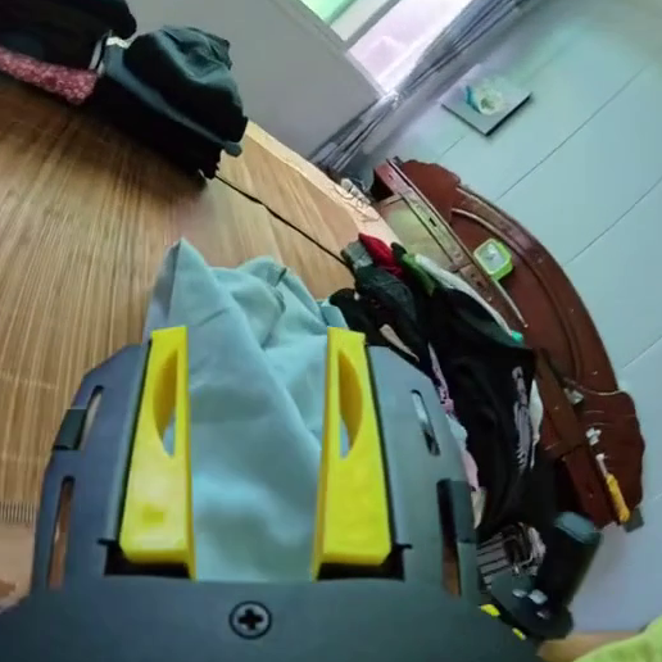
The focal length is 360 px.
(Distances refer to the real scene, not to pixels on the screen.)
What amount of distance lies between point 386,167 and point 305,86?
97.1cm

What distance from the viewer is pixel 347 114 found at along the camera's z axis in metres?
3.013

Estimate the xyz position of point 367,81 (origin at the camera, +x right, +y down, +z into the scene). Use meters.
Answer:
(0.431, -2.217, 2.843)

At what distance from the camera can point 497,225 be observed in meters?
2.379

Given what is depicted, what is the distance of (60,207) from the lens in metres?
0.423

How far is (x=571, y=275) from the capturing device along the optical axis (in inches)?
81.96

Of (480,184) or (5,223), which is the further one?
(480,184)

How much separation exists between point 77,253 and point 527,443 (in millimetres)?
1360

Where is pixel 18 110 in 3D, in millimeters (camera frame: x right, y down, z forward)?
(-575, -445, 443)

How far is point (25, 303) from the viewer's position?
0.305 m

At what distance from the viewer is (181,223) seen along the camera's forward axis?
0.659 meters

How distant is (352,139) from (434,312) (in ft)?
8.437

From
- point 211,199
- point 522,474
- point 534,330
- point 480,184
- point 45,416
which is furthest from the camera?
point 480,184

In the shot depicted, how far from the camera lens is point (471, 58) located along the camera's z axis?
2.802 m

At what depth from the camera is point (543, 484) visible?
1.334m

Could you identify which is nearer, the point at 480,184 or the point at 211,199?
the point at 211,199

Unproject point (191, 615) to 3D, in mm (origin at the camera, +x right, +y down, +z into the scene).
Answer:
(-19, 45, 43)

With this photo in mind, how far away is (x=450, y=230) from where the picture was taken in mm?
2441

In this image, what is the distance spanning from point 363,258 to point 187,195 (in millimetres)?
888

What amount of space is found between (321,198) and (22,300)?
5.573 feet

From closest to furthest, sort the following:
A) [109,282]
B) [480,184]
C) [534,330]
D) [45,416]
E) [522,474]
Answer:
[45,416] → [109,282] → [522,474] → [534,330] → [480,184]

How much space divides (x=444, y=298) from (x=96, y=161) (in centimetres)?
104.7
